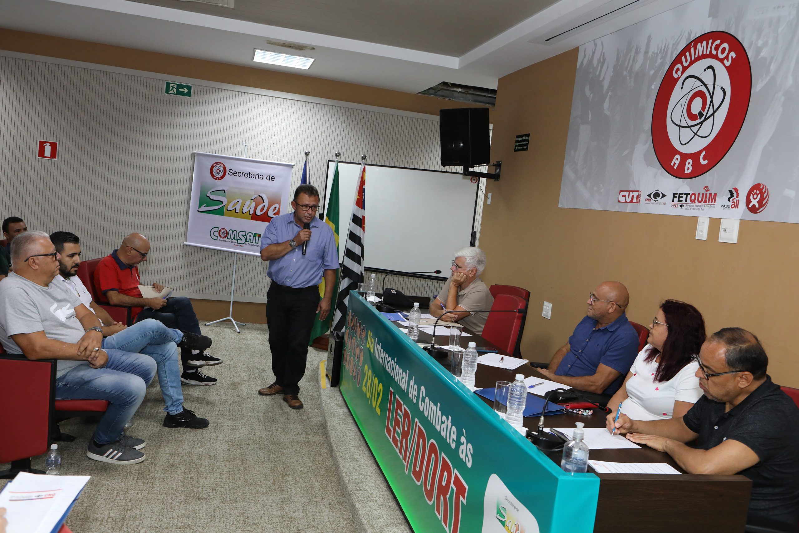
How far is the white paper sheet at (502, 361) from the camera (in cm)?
291.2
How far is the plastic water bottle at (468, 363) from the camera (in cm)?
243.4
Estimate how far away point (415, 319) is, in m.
3.285
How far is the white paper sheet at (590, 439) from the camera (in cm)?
195.2
